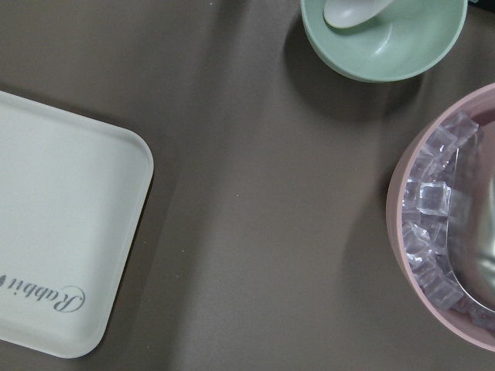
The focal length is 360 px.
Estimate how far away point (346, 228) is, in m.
0.347
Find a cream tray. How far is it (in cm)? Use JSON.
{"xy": [54, 232], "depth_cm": 34.4}
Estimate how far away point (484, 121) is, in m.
0.287
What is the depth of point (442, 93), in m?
0.343
